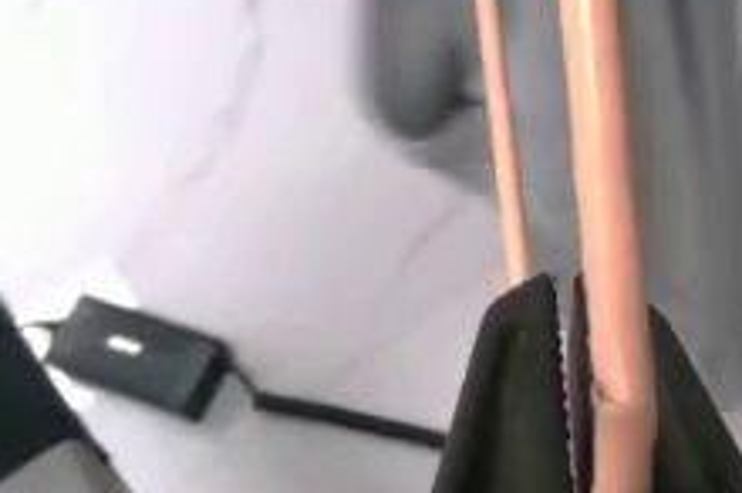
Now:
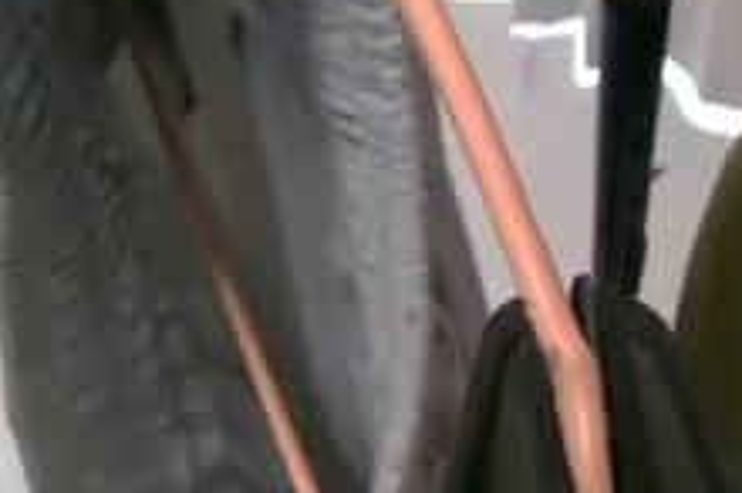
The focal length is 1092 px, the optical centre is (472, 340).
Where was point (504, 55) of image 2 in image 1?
out of view
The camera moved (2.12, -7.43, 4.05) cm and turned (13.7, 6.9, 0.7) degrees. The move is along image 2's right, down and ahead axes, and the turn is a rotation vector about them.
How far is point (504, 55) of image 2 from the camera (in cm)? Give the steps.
Match in image 1: out of view, so can't triangulate
Depth by eye ~ 185.0 cm
